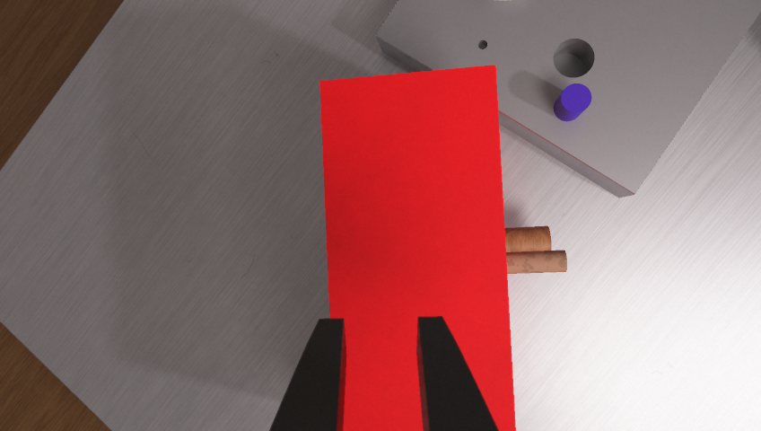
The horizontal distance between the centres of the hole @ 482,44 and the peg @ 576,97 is 57 millimetres.
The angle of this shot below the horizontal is 81°.
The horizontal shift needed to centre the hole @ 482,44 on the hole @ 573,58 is 48 millimetres.
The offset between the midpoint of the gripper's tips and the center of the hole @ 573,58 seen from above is 138 millimetres.
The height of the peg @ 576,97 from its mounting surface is 21 millimetres.
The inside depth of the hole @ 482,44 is 7 millimetres.
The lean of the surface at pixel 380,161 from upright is 90°.
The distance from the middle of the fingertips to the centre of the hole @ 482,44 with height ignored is 127 millimetres.
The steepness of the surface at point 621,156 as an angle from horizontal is 0°.
